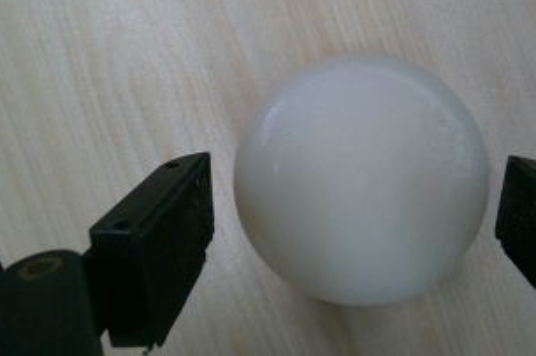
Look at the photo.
Looking through the camera, the smooth white ball located at (361, 178) is about 92 mm away.
The real width of the smooth white ball located at (361, 178) is roughly 63 mm.
